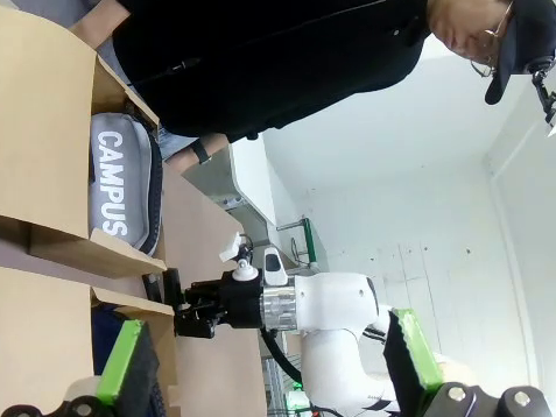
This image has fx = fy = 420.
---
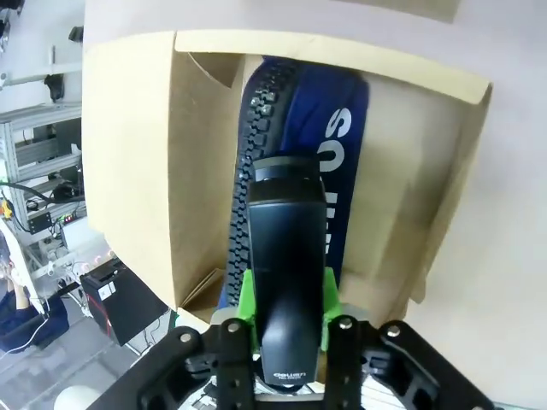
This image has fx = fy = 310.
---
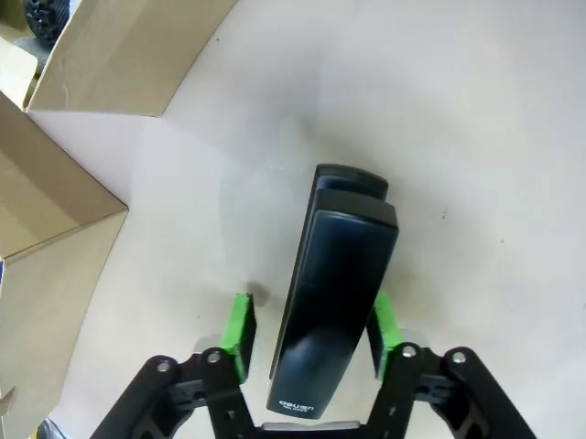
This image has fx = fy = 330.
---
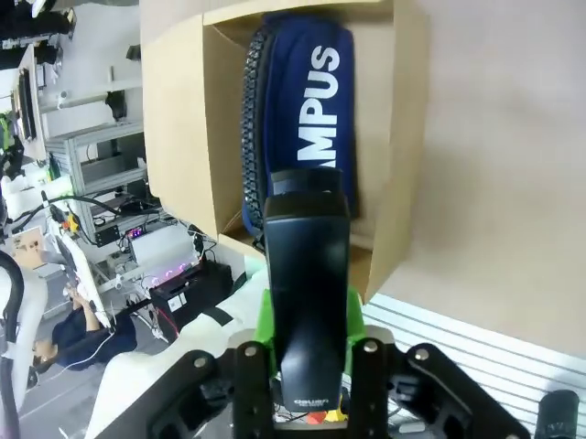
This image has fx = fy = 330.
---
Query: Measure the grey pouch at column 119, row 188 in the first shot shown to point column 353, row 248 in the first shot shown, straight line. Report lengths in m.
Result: About 3.20 m.
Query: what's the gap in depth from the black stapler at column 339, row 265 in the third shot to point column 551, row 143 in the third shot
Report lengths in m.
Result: About 0.03 m.
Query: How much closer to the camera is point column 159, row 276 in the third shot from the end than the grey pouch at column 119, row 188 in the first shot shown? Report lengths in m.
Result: 0.23 m.
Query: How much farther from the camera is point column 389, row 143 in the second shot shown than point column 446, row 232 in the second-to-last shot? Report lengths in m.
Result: 0.07 m.
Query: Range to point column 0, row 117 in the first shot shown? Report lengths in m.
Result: About 0.33 m.
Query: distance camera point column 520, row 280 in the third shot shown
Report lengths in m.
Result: About 0.15 m.
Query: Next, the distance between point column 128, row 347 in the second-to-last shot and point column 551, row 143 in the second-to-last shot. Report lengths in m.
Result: About 0.28 m.
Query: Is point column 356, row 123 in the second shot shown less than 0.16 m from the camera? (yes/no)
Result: No.
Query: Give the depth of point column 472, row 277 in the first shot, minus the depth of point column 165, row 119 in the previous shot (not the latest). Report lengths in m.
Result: 3.15 m.
